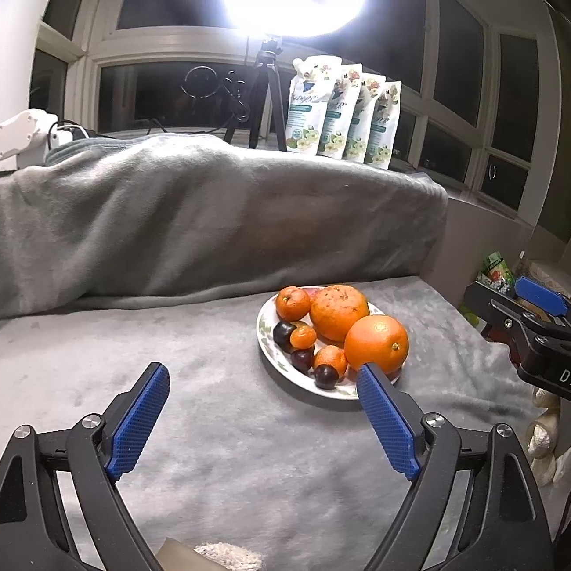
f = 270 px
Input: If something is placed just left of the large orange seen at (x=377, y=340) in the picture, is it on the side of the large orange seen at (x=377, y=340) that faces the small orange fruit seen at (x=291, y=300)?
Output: Yes.
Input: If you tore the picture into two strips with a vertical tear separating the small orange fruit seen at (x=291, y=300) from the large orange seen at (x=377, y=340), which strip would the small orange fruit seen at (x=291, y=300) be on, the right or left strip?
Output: Left.
